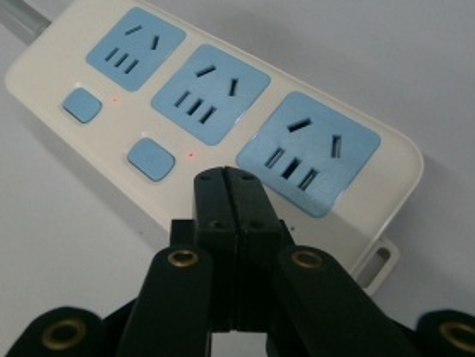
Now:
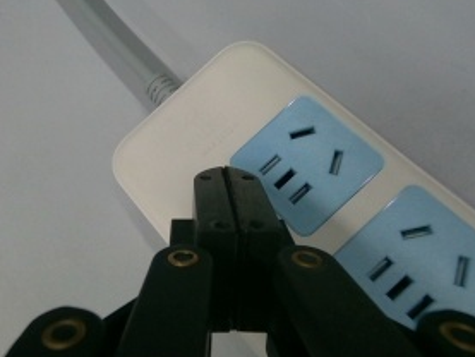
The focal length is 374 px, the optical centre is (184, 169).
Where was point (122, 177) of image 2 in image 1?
[11, 87]
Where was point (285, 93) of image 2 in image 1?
[122, 8]
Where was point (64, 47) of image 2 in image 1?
out of view
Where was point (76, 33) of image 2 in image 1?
out of view
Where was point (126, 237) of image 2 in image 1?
[29, 151]
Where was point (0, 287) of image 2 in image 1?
out of view
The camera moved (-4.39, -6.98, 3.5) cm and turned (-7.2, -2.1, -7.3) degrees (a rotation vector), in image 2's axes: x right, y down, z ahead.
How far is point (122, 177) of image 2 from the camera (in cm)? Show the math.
Same point in image 1: (11, 87)
Lens distortion: small
Without the rotation = (11, 87) rotated by (7.2, 2.1, 7.3) degrees = (36, 17)
Shift in y = 17 - 177 = -160 px
Pixels from centre = 17 - 169 = -152 px
Depth = (focal length × move down - pixels from centre × move ahead) / shift = (374 × (-6.98) - (-152) × 3.5) / (-160) = (-2610.52 - (-532)) / (-160) = -2078.52 / (-160) = 13.0 cm
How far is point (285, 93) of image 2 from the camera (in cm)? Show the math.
Same point in image 1: (122, 8)
Lens distortion: small
Without the rotation = (122, 8) rotated by (7.2, 2.1, 7.3) degrees = (158, -57)
Shift in y = -57 - 93 = -150 px
Pixels from centre = -57 - 169 = -226 px
Depth = (focal length × move down - pixels from centre × move ahead) / shift = (374 × (-6.98) - (-226) × 3.5) / (-150) = (-2610.52 - (-791)) / (-150) = -1819.52 / (-150) = 12.1 cm
